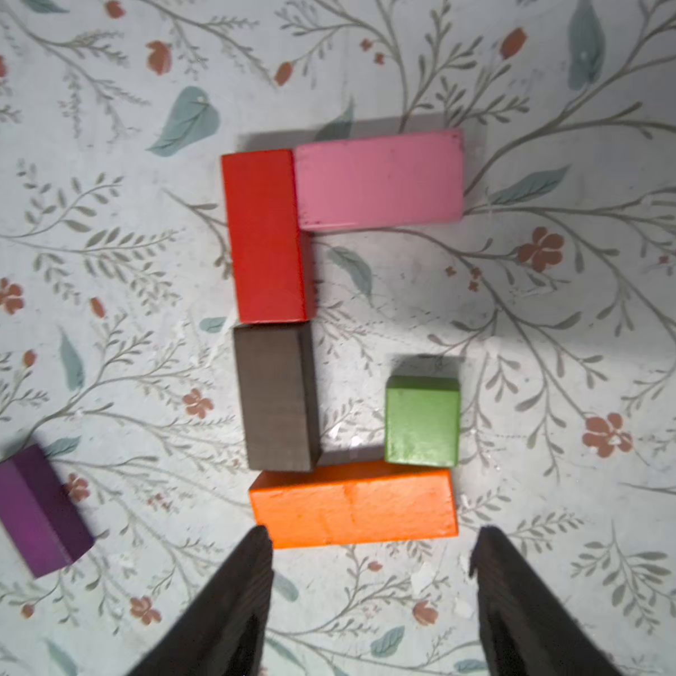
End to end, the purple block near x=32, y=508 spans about 0.059 meters.
